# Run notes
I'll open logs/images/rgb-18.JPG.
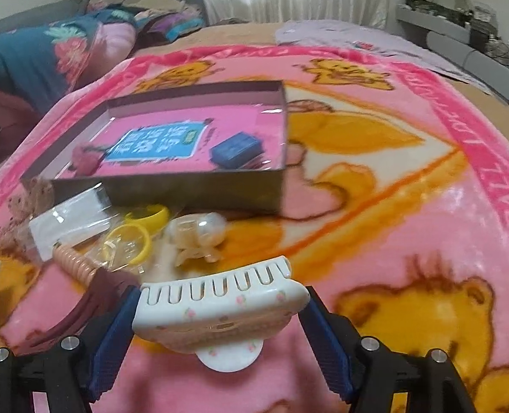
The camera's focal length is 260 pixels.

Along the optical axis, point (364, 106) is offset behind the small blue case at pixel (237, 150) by 12.8 cm.
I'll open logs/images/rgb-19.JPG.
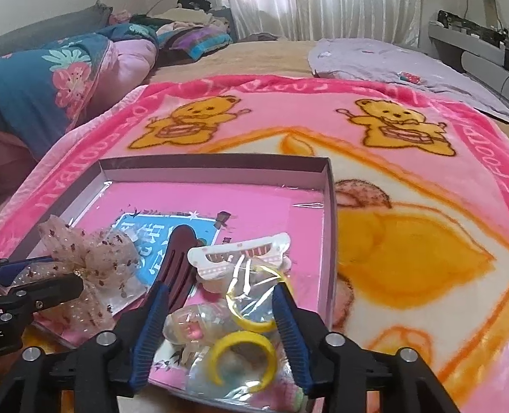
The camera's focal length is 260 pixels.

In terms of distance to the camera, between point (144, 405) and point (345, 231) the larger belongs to point (345, 231).
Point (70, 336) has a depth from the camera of 14.1 cm.
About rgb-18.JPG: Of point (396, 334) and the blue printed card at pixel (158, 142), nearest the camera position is point (396, 334).
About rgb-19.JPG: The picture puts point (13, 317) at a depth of 7.8 cm.
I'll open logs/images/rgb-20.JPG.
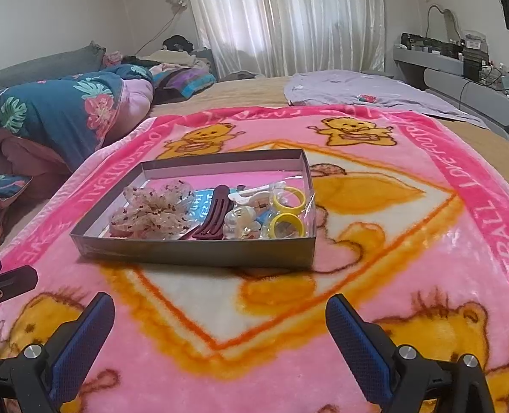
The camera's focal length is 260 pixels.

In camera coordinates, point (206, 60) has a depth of 232.1 cm.
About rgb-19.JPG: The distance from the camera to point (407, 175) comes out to 28.2 cm.
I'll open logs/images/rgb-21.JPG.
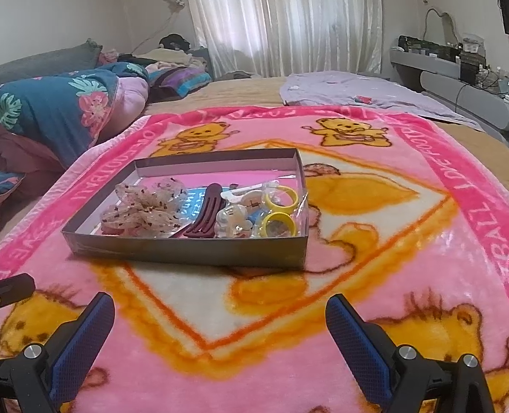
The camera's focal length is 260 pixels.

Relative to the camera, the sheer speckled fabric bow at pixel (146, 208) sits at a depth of 30.1 cm.
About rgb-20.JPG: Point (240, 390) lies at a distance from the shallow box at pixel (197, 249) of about 14.3 cm.
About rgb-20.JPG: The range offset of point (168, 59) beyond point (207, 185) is 165.0 cm.
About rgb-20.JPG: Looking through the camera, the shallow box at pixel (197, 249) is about 25.4 cm away.
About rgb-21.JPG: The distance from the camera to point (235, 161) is 44.2 cm.
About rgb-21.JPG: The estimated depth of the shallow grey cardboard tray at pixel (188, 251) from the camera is 25.4 cm.
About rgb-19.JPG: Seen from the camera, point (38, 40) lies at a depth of 90.7 cm.
